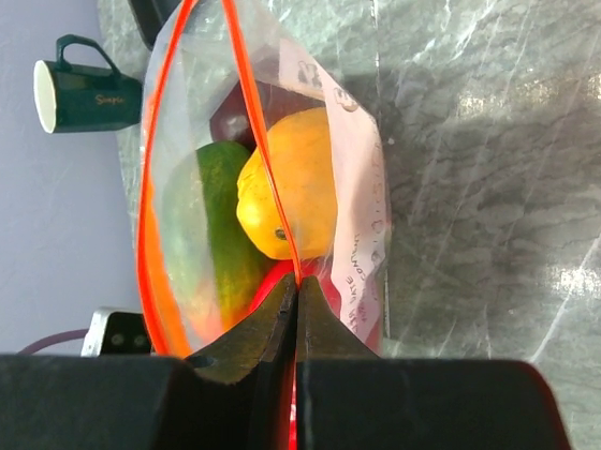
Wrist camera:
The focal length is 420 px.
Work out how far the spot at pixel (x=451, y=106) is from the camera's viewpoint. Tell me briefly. Close to 25.8 cm.
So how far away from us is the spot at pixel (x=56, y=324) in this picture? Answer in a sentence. I'd say 64.7 cm.
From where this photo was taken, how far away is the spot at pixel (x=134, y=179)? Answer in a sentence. Its depth is about 63.6 cm.
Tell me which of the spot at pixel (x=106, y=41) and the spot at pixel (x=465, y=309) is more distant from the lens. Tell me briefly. Probably the spot at pixel (x=106, y=41).
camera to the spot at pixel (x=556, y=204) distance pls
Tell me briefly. About 22.2 cm from the camera.
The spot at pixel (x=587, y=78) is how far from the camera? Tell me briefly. 20.4 cm, roughly.
